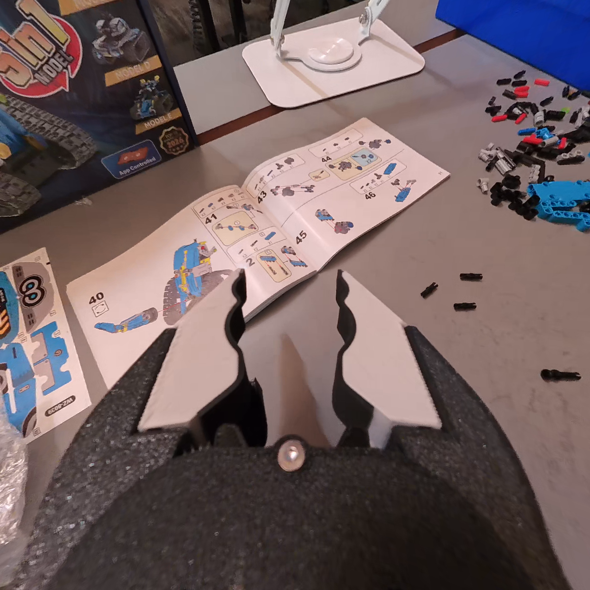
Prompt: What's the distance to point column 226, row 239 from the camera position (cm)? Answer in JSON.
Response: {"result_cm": 21.8}

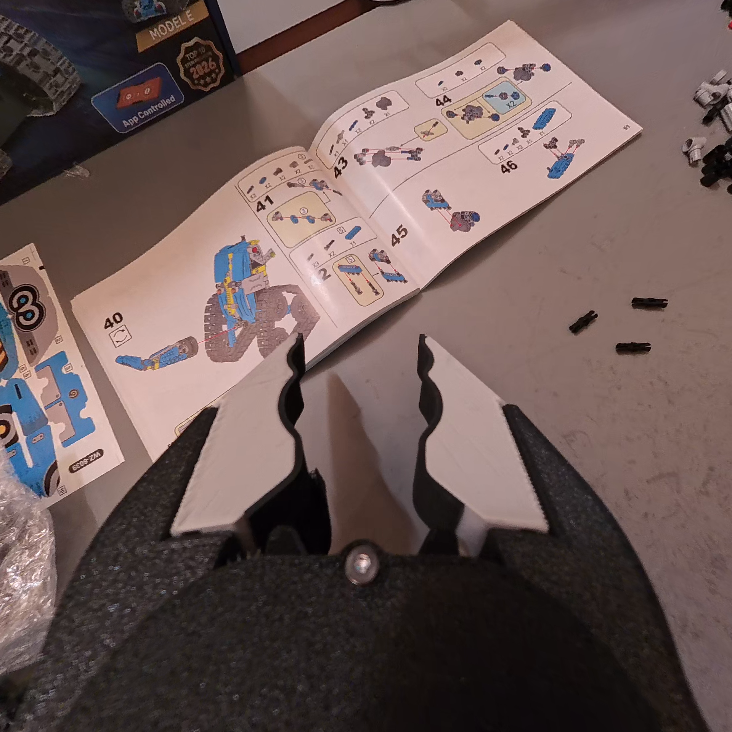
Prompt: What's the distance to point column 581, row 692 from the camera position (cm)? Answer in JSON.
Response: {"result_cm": 3.9}

